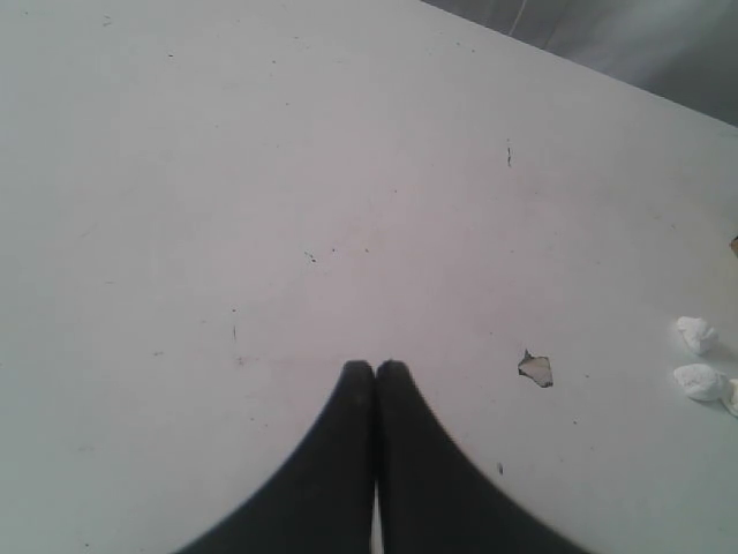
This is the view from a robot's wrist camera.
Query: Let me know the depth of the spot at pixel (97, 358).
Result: Approximately 0.244 m.
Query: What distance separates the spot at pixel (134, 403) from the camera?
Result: 0.235 m from the camera.
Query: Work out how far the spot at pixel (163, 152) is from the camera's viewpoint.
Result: I'd say 0.347 m.
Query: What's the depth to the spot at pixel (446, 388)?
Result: About 0.288 m.
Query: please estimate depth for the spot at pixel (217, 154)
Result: The depth is 0.363 m.
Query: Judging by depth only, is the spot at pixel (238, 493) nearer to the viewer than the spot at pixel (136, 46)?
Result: yes
